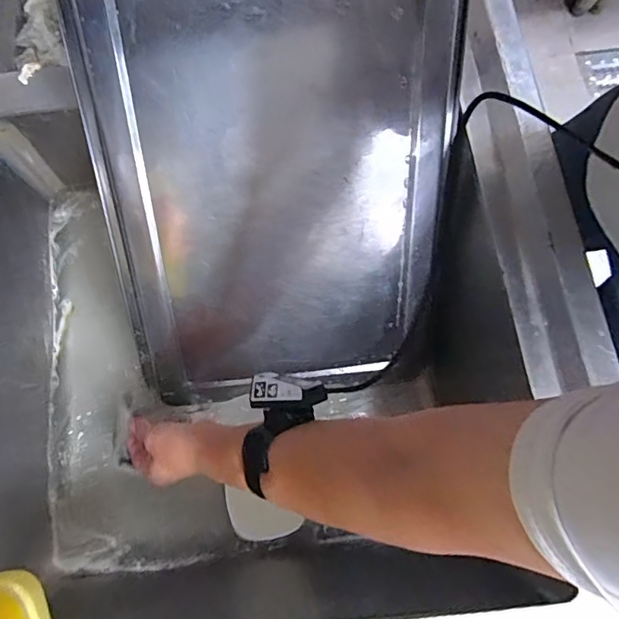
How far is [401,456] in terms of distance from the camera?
352 millimetres

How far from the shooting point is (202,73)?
0.428 metres

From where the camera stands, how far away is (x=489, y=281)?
2.007 feet

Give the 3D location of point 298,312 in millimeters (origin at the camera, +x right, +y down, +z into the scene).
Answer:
(-18, 0, 588)

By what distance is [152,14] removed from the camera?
1.300 feet

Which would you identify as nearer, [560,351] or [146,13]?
[146,13]

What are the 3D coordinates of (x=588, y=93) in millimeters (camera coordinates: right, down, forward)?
(801, -647, 1533)

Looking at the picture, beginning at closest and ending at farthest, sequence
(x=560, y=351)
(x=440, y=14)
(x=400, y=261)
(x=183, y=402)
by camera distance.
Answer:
(x=440, y=14), (x=560, y=351), (x=400, y=261), (x=183, y=402)

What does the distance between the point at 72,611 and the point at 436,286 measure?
52.2 centimetres

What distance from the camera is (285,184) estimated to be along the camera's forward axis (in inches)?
19.64

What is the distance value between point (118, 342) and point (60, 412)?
0.389ft

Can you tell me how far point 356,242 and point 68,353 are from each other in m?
0.421

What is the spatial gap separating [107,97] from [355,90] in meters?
0.241

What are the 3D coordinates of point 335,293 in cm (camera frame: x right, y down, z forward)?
(2.5, -2.1, 58.4)

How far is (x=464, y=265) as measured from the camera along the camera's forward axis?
599 millimetres

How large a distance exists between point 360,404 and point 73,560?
16.17 inches

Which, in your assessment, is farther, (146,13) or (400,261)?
(400,261)

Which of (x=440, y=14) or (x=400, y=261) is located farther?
(x=400, y=261)

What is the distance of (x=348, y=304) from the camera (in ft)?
1.956

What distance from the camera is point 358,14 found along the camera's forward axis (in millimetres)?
429

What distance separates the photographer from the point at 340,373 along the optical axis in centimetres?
65.6

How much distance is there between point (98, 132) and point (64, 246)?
248mm

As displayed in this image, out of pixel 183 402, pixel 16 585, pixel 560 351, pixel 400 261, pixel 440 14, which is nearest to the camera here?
pixel 16 585
